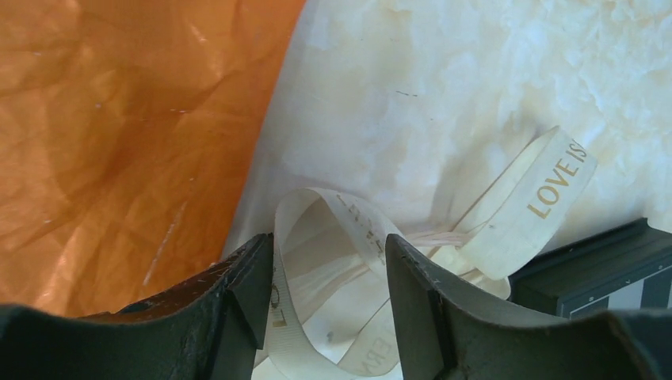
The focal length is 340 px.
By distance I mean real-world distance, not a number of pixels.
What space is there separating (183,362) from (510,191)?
0.178 meters

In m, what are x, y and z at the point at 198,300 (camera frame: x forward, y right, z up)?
(0.075, -0.030, -0.024)

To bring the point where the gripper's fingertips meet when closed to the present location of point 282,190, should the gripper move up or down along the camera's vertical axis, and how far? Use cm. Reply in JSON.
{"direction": "up", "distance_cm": 2.1}

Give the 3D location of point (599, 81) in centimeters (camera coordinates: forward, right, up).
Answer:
(21.9, 17.1, 7.2)

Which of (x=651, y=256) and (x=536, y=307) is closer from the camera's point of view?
(x=536, y=307)

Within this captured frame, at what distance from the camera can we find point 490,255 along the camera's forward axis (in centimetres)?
17.4

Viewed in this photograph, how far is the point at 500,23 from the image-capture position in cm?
17.9

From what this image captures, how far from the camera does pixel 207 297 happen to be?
0.078 meters

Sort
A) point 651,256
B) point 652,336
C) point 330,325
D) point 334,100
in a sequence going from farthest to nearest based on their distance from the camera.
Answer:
point 651,256 → point 330,325 → point 334,100 → point 652,336

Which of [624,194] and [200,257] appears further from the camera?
[624,194]

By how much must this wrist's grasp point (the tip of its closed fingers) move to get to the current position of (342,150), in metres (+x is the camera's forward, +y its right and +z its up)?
(0.010, 0.007, 0.040)

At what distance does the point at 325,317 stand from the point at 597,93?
0.224 meters

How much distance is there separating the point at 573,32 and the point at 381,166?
0.486 ft

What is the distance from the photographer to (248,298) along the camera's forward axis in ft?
0.328

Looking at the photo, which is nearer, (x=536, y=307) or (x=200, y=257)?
(x=200, y=257)

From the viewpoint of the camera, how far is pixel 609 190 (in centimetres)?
24.9

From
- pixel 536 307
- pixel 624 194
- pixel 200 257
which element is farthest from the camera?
pixel 624 194

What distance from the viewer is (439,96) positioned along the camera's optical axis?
0.569ft

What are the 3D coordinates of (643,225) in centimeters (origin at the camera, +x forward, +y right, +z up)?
(26.6, 24.1, -2.6)

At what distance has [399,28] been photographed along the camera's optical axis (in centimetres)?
15.7

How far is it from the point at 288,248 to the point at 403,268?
0.065m

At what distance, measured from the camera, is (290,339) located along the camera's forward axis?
132mm

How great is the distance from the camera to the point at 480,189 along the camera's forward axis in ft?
0.649

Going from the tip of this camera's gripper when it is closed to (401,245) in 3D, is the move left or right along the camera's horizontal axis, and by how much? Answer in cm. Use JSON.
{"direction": "right", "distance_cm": 2.7}

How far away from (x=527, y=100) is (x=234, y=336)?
7.79 inches

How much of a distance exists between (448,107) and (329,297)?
11.5 centimetres

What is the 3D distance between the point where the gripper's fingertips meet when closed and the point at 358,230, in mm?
16
